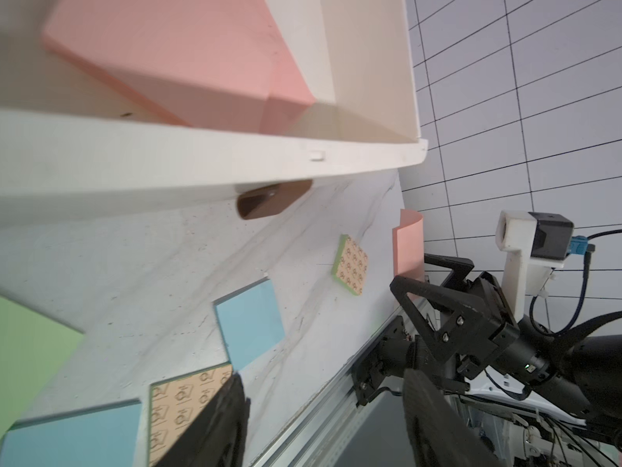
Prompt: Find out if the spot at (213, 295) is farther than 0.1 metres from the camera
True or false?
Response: True.

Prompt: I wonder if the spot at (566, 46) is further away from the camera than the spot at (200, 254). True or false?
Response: True.

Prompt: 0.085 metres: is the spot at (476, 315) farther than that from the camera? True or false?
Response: True.

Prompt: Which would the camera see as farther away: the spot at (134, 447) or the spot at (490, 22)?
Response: The spot at (490, 22).

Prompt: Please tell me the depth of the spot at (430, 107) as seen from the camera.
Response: About 0.630 metres.

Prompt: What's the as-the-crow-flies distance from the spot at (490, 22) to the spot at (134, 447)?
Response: About 0.827 metres.

